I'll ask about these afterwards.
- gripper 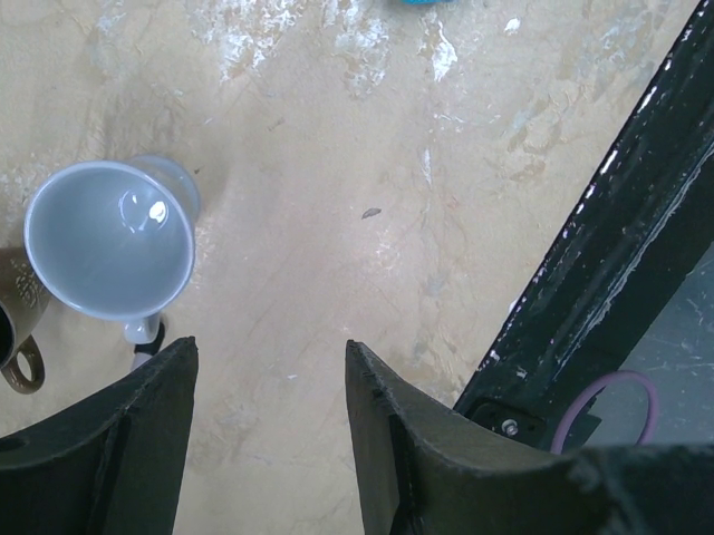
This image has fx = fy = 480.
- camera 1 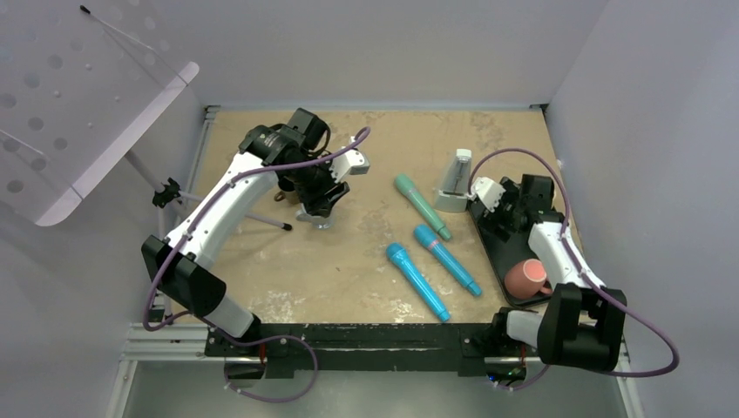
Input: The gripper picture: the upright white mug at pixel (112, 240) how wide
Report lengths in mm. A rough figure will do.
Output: About 83 mm.
